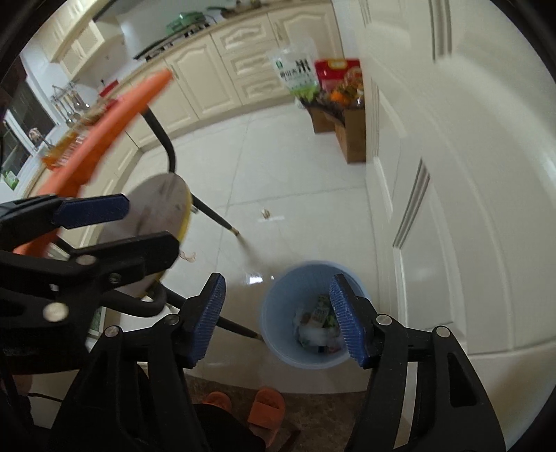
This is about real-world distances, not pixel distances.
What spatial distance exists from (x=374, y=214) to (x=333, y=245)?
0.644ft

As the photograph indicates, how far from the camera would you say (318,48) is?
106.7 cm

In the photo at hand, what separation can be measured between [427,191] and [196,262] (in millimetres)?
920

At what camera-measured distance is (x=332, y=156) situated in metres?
1.04

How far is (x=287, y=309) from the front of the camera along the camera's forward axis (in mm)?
594

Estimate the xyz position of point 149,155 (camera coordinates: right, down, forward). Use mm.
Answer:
(-1230, -648, 1749)

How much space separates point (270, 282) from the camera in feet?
2.59

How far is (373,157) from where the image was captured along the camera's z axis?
0.62 meters

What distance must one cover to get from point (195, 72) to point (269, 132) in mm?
795

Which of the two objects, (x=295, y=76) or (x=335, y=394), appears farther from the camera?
(x=295, y=76)

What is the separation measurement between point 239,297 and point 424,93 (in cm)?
81.9

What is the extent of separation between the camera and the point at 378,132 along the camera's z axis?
0.52 meters

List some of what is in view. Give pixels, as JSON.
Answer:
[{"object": "round stool", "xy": [160, 212]}, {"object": "brown mat", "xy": [313, 414]}]

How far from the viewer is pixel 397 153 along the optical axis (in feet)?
1.21

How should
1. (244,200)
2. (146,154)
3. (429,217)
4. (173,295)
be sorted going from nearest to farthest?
(429,217) → (173,295) → (244,200) → (146,154)

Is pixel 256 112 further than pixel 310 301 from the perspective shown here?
Yes

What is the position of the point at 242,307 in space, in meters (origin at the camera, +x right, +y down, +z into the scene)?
(-0.129, 0.321, 0.764)

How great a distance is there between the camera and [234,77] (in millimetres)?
1304
